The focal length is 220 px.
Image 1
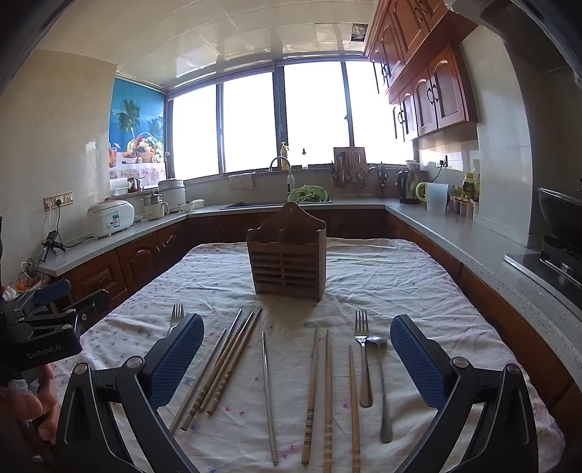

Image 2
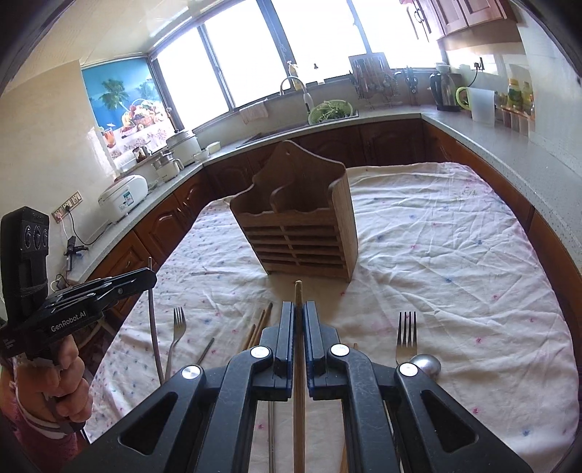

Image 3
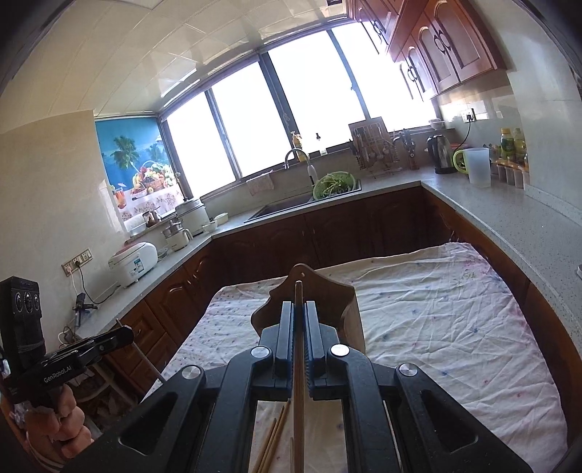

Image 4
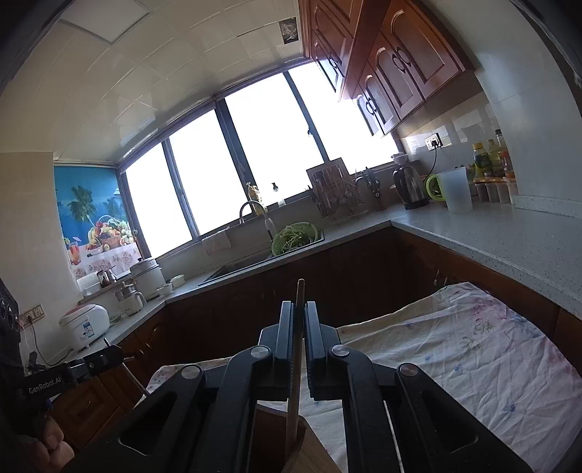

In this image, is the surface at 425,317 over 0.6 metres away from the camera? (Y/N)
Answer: N
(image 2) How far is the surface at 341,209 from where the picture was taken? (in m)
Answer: It's about 0.249 metres away.
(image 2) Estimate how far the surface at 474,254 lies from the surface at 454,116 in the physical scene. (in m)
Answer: Approximately 0.925 metres.
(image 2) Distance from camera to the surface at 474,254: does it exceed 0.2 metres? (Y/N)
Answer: Y
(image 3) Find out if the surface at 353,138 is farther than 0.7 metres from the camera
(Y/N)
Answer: Y
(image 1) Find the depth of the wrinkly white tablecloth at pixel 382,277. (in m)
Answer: About 0.498 metres.
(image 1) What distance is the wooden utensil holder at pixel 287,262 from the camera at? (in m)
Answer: About 0.427 metres.
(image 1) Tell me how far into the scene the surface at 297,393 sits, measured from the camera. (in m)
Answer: Roughly 0.227 metres from the viewpoint.
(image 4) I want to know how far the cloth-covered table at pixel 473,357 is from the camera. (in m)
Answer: I'd say 0.211 metres.
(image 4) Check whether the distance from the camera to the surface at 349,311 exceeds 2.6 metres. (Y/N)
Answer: N
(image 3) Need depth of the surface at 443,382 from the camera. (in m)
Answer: Somewhere near 0.228 metres.
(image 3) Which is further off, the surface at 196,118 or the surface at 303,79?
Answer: The surface at 196,118 is the more distant one.
